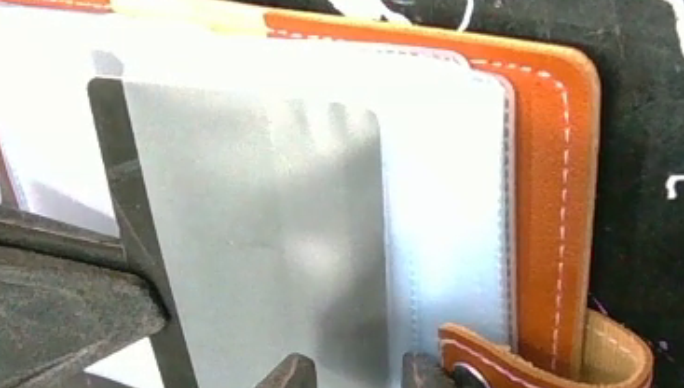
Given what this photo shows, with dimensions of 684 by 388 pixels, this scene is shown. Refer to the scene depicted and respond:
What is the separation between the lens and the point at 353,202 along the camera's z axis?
0.443 ft

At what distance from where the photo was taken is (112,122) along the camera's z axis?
0.517 ft

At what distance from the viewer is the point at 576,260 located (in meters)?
0.11

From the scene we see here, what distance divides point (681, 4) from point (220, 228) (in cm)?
8.8

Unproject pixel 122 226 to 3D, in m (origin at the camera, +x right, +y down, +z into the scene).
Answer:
(-0.044, 0.007, 0.164)

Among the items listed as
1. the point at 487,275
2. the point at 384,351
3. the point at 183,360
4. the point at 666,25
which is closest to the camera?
the point at 666,25

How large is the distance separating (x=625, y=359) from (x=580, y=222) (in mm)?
22

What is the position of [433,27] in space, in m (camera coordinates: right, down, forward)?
(0.014, -0.025, 0.124)

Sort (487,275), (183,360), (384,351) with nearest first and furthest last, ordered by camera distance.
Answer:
(487,275) < (384,351) < (183,360)

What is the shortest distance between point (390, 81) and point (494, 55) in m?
0.02

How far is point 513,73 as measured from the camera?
110 millimetres

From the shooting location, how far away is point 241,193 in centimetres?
14.6

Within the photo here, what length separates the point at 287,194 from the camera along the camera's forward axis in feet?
0.46

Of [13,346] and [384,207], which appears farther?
[13,346]

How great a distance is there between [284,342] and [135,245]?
0.118 feet

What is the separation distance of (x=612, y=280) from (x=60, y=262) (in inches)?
3.97

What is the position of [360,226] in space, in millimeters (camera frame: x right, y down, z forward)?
(3, 6, 136)

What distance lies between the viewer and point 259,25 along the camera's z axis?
13.8 centimetres

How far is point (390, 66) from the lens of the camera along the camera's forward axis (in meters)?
0.12

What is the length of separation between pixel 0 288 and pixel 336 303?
61 millimetres

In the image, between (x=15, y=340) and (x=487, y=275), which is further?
(x=15, y=340)

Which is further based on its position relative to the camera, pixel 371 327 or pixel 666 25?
pixel 371 327

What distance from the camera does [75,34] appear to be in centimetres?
16.5
